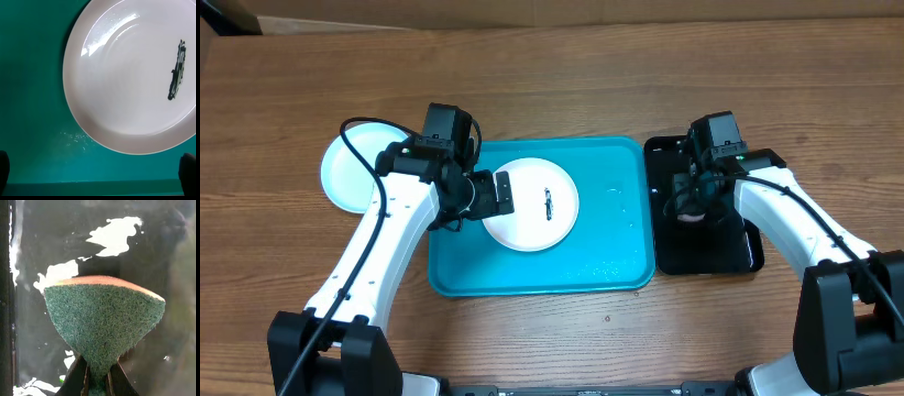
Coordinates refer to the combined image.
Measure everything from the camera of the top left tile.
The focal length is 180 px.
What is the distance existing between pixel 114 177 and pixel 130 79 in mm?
136

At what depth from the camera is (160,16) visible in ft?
0.595

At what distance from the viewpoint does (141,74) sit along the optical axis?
19.7cm

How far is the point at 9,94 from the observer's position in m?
0.179

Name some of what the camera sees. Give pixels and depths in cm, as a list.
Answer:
- plate (138, 81): 19.9 cm
- tray floor (12, 81): 17.6 cm

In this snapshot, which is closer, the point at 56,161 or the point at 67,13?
the point at 67,13

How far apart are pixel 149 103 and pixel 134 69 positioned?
1.80 inches

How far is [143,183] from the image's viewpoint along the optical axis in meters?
0.247

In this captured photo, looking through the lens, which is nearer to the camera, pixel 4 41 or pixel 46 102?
pixel 4 41

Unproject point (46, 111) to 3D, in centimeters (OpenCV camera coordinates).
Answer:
(-5.6, 1.5, 19.2)

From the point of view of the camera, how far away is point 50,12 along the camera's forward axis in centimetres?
16.4

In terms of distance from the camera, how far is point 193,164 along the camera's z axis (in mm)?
83

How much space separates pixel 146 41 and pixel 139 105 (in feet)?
0.236

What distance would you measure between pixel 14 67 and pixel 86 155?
0.131 meters

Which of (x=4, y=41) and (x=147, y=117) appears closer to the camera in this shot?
(x=4, y=41)

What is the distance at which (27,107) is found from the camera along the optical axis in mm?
186

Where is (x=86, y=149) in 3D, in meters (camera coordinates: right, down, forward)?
(-0.014, 0.063, 0.216)

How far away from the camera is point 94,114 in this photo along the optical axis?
20.2cm
